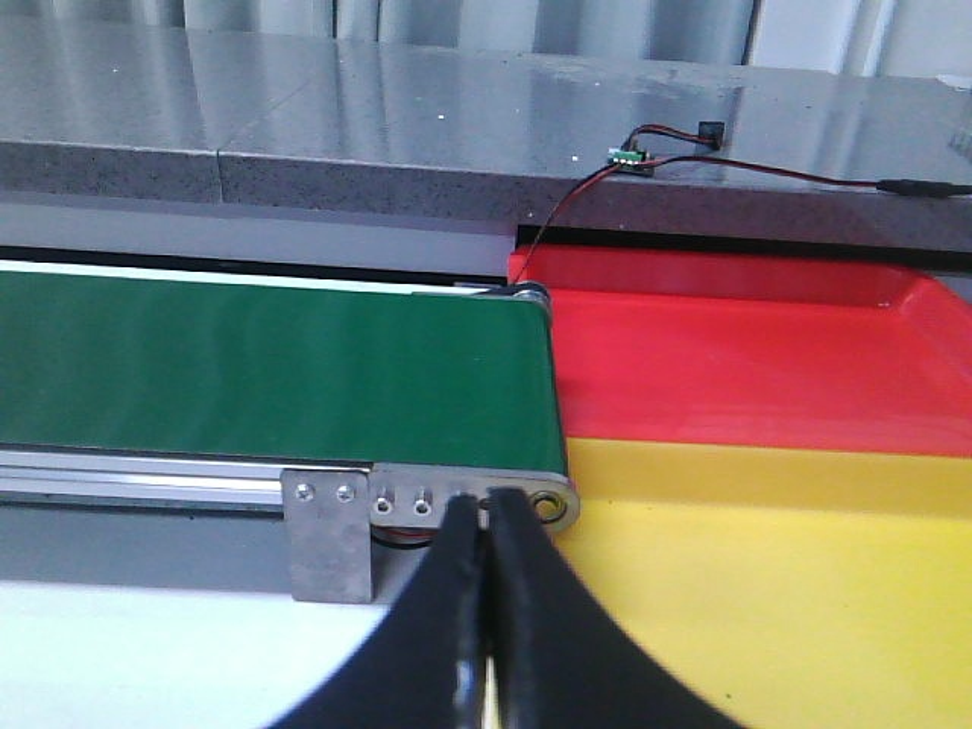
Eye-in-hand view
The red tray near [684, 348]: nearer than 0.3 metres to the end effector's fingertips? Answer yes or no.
no
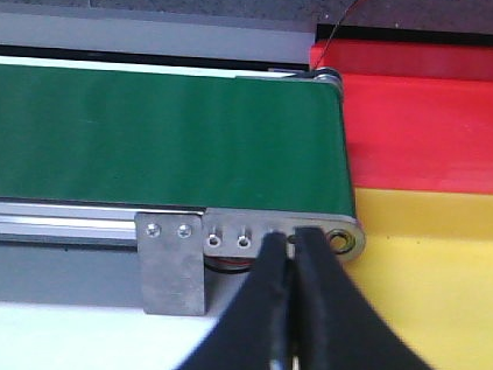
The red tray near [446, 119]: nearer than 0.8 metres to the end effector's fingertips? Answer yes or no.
yes
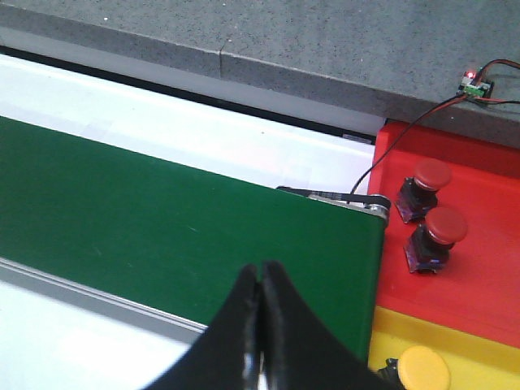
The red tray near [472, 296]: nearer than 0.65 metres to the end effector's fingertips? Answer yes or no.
yes
